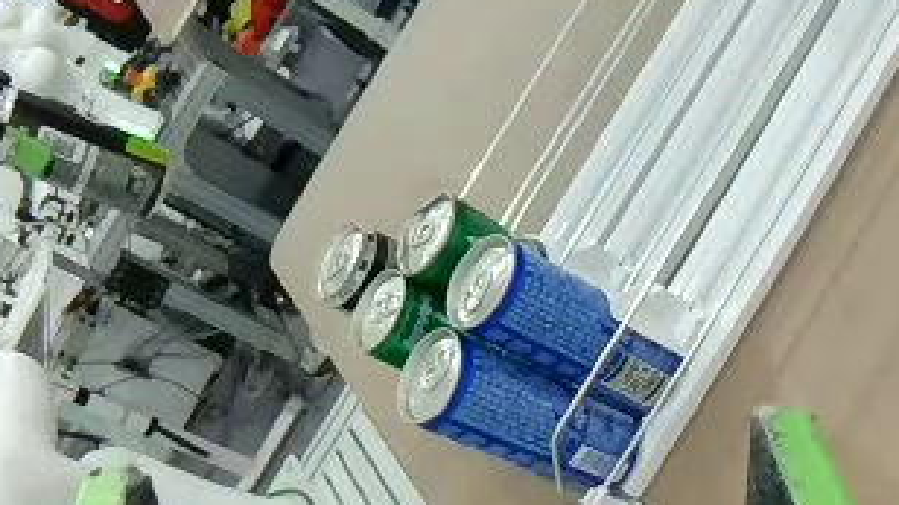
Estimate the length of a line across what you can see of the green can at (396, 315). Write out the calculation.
True size ~ 4.7 cm
Opposite edges: (364, 349), (421, 291)
Size in pixels = sqrt((421 - 364)**2 + (349 - 291)**2) = 81 px
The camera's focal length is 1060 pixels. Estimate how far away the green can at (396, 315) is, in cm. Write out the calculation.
Distance from the camera = focal length * true size / size in pixels = 1060 * 4.7 / 81 = 61.5 cm
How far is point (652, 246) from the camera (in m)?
0.658
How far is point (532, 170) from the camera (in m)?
0.823
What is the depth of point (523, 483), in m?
0.655
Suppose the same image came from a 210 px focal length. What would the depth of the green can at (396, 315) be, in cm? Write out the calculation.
Distance from the camera = focal length * true size / size in pixels = 210 * 4.7 / 81 = 12.2 cm
